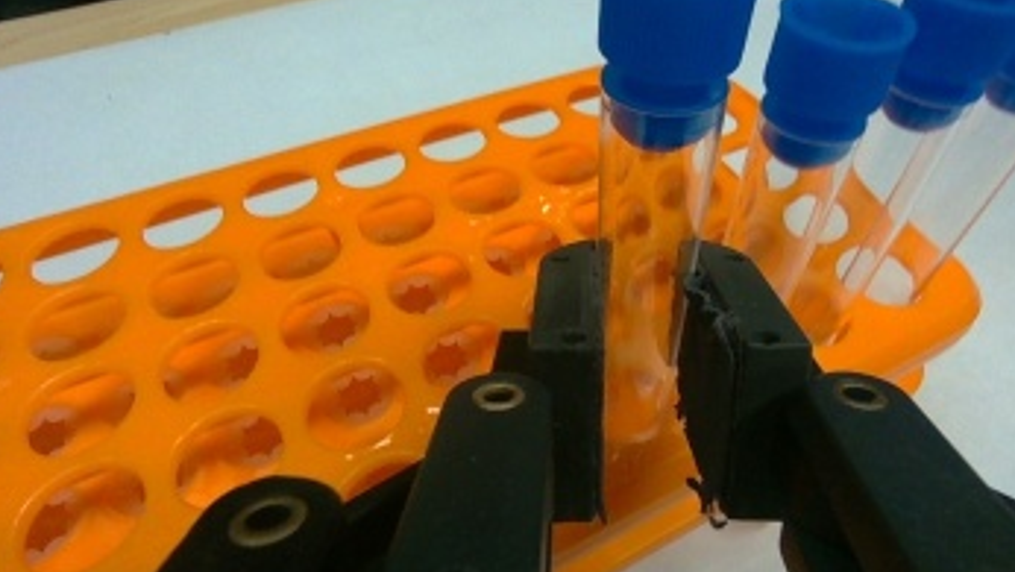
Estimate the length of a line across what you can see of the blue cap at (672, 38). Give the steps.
Actual size: about 1.3 cm
Opposite edges: (599, 38), (746, 38)
Apparent size = 746 - 599 = 147 px
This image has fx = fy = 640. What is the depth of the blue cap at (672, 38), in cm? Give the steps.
Distance from the camera = focal length * actual size / apparent size = 640 * 1.3 / 147 = 5.7 cm
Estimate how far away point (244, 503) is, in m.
0.060
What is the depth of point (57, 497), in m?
0.108
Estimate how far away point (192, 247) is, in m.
0.145
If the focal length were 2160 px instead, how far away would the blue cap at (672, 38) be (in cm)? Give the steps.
Distance from the camera = focal length * actual size / apparent size = 2160 * 1.3 / 147 = 19.1 cm
